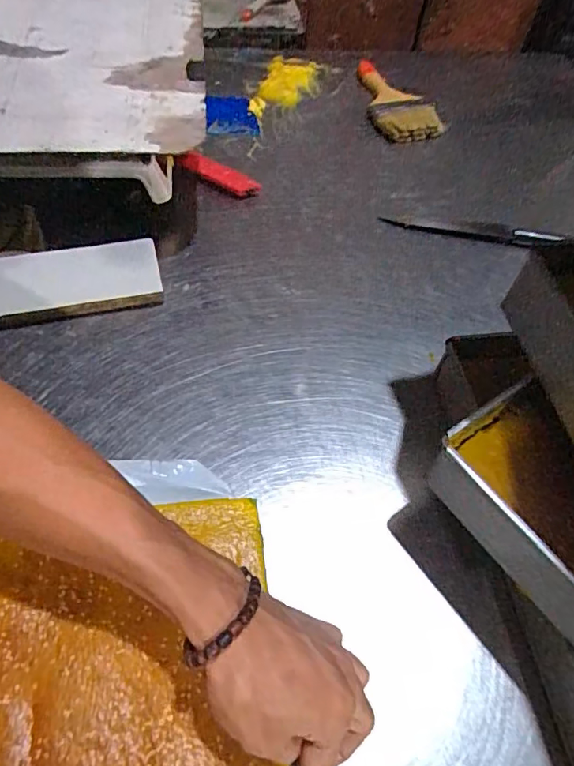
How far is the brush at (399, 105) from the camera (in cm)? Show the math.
Opposite edges: (356, 70), (445, 130)
True span across the line of sight ≈ 17.2 cm
Span in the image = √((445 - 356)² + (130 - 70)²) = 107 px
Focal length ≈ 510 px
Depth = focal length · true span / span in the image = 510 · 17.2 / 107 = 82.0 cm
